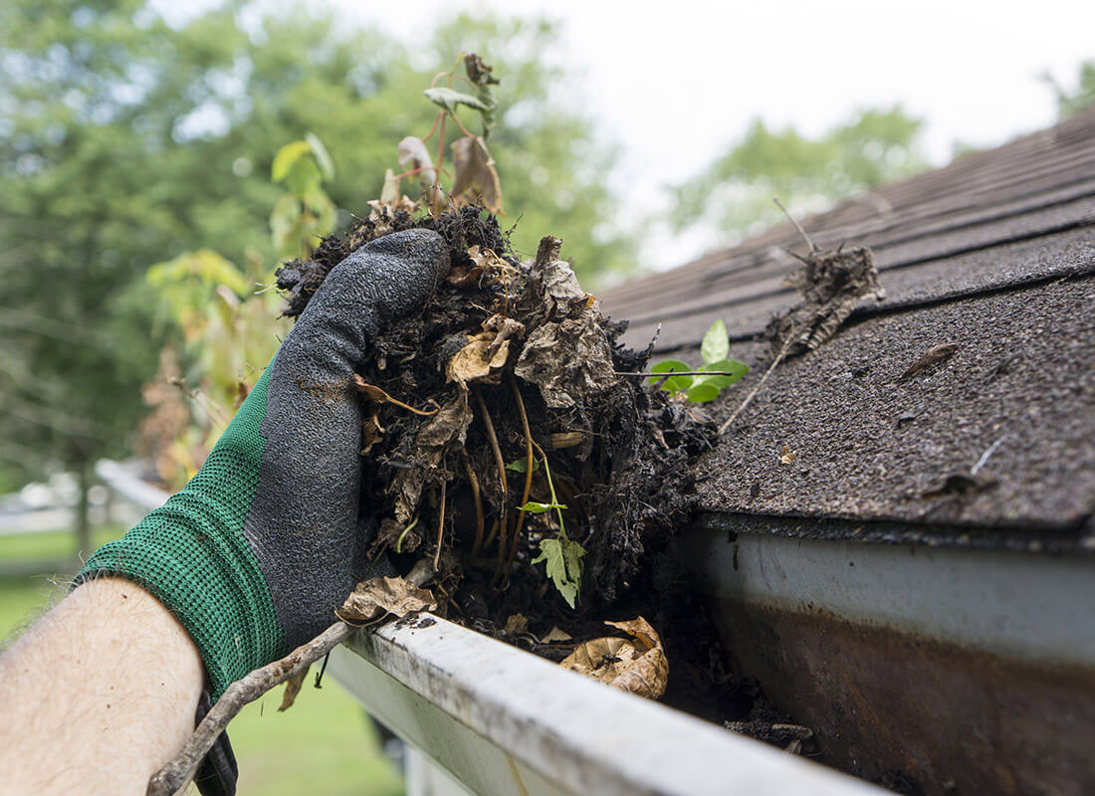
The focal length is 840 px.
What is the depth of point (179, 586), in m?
0.281
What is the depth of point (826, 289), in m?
0.416
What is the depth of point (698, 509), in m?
0.300
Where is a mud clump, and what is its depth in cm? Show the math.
Position in the image: (519, 413)
Endpoints: (370, 220), (716, 719)
Size in the image = sqrt((716 - 370)^2 + (719 - 220)^2) = 607 px
Physical size: about 22.8 cm
Depth = focal length * physical size / size in the image = 840 * 22.8 / 607 = 31.6 cm
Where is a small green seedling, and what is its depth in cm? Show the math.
Position in the image: (558, 547)
Endpoints: (541, 451), (572, 607)
Size in the image = sqrt((572 - 541)^2 + (607 - 451)^2) = 159 px
Physical size: about 5.8 cm
Depth = focal length * physical size / size in the image = 840 * 5.8 / 159 = 30.6 cm
